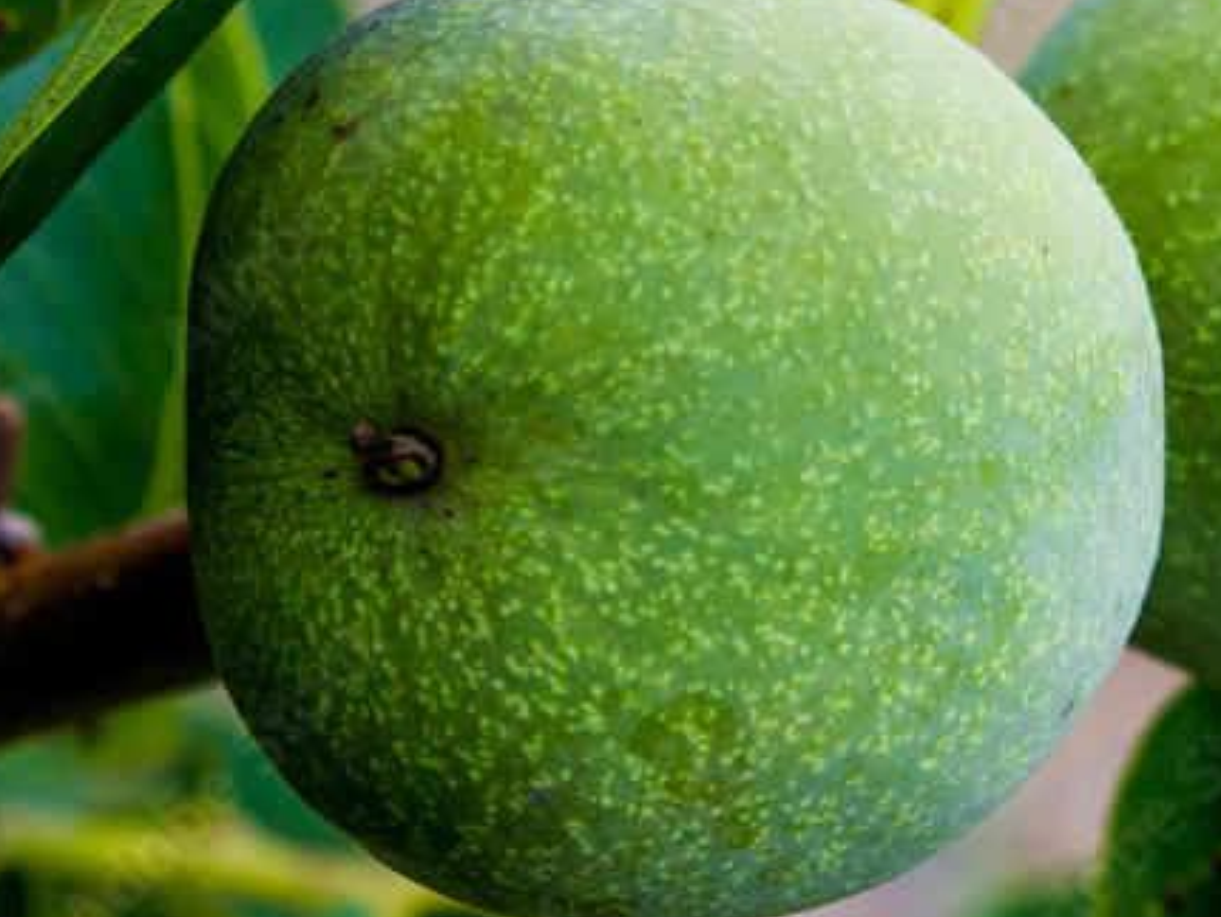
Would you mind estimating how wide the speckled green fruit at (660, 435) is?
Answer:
Just about 5 cm.
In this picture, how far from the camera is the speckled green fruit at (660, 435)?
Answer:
The camera is 16 cm from the speckled green fruit at (660, 435).
